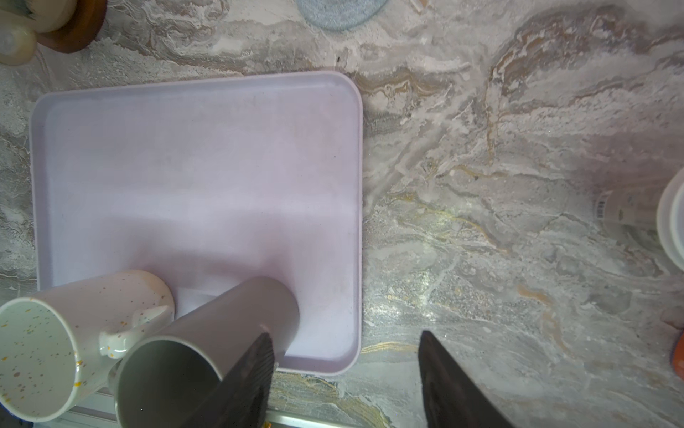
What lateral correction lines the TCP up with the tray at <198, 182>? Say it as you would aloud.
Left by one hundred fifty-seven millimetres

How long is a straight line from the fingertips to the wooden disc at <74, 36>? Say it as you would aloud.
Four hundred eleven millimetres

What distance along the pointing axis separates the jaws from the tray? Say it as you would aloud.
One hundred seventy-nine millimetres

